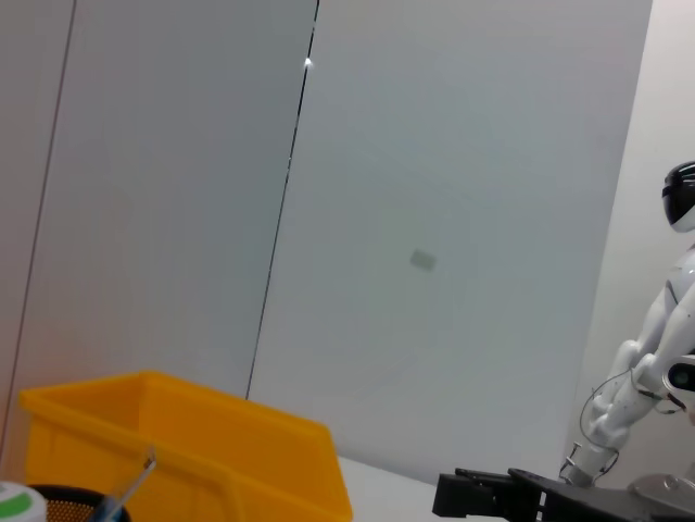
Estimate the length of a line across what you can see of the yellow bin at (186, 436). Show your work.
Physical size ≈ 22.2 cm
Edges: (27, 446), (333, 446)
Apparent size = 333 − 27 = 306 px
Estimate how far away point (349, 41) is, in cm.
84.9
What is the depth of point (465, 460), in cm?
81.1
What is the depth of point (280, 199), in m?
0.872
